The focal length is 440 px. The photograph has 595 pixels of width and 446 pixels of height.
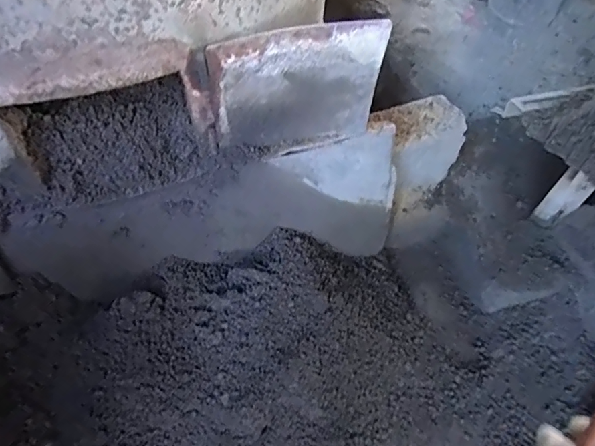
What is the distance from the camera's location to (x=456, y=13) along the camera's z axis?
6.751 ft

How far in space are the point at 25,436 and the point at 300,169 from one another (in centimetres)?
90.7

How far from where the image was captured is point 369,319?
1.32 metres

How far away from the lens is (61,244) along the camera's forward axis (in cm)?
105.0

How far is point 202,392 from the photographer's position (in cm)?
116.5

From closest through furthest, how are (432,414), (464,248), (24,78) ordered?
(24,78) → (432,414) → (464,248)

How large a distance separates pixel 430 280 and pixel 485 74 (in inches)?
37.37

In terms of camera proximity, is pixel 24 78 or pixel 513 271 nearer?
pixel 24 78

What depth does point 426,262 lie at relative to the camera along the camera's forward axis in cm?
155.7

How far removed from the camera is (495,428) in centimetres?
126.3

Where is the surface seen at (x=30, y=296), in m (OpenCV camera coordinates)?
(-0.655, 0.179, 1.079)

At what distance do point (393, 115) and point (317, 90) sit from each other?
45.8 cm

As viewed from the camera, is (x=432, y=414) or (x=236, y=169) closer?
(x=236, y=169)

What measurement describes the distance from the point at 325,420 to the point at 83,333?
0.68 metres

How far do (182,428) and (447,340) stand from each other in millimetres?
838

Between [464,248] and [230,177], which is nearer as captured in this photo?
[230,177]

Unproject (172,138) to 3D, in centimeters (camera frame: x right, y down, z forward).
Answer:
(-28.6, -19.3, 100.3)

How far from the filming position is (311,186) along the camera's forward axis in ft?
4.06

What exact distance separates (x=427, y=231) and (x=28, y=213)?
1201 millimetres

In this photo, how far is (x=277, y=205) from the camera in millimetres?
1242

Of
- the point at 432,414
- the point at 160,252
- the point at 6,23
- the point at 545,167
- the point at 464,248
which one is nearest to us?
the point at 6,23

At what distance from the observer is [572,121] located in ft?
2.74

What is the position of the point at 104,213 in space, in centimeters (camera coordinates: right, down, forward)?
(-45.4, -2.3, 103.6)
